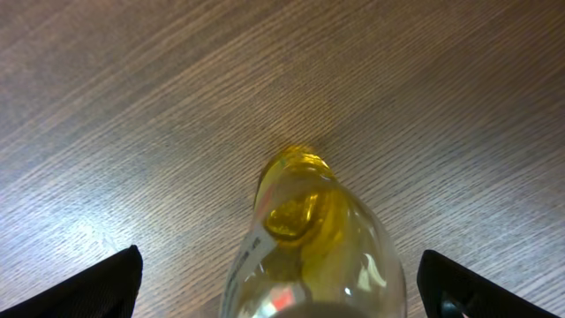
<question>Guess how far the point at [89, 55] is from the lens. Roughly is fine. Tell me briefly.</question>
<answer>187 mm from the camera.</answer>
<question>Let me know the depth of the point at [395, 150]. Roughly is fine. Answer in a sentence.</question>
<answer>The point at [395, 150] sits about 195 mm away.</answer>
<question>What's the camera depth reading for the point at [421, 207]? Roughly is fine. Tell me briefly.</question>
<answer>Maybe 199 mm.</answer>
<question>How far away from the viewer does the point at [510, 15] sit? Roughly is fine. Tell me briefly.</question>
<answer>Looks like 184 mm.</answer>
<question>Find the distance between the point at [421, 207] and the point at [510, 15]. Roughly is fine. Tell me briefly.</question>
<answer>Roughly 138 mm.</answer>
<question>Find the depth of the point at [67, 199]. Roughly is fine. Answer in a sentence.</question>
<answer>That's 198 mm.</answer>
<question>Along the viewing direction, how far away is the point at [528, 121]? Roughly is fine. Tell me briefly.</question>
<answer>About 192 mm.</answer>
